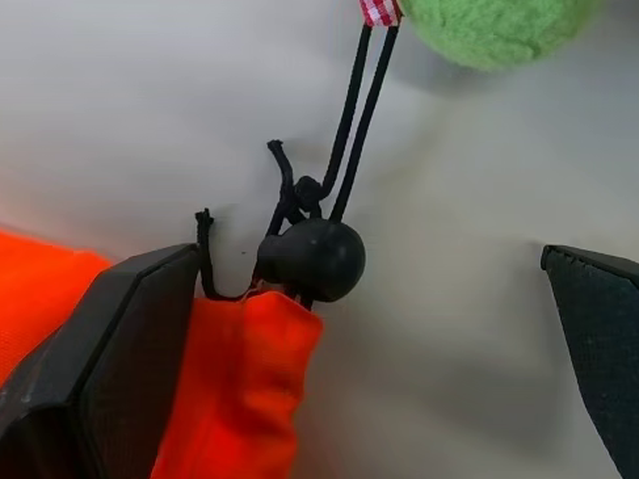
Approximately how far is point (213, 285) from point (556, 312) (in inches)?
2.86

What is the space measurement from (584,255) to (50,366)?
0.086m

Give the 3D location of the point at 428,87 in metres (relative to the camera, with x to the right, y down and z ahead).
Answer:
(0.027, -0.038, 0.126)

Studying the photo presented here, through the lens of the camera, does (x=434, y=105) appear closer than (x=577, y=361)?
No

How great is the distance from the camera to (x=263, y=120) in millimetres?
125

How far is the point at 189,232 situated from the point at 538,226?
0.077 m

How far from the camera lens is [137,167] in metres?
0.121

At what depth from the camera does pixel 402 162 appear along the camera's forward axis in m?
0.119

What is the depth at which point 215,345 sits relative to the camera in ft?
0.312

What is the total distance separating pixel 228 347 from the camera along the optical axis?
0.094m

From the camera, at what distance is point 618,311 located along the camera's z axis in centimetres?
7.9

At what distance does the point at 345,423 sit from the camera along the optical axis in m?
0.103

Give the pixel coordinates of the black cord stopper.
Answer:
(314, 259)

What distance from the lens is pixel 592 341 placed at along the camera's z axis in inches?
3.40

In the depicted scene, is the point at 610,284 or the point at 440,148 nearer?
the point at 610,284

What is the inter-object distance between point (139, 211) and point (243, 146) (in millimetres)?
28

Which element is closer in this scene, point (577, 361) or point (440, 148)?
point (577, 361)

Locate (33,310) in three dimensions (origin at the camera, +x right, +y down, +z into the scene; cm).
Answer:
(-5.3, 1.3, 9.7)
